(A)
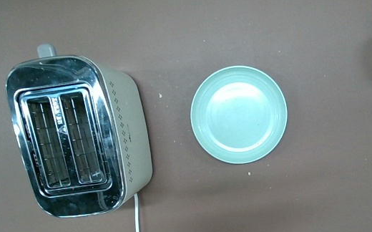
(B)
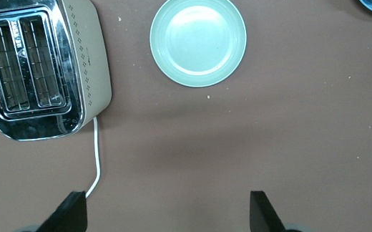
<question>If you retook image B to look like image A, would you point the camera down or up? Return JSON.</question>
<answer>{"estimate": "up"}</answer>
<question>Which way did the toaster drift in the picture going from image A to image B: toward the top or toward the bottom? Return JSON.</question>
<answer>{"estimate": "toward the top"}</answer>
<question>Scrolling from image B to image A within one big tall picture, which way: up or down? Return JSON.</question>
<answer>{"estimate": "up"}</answer>
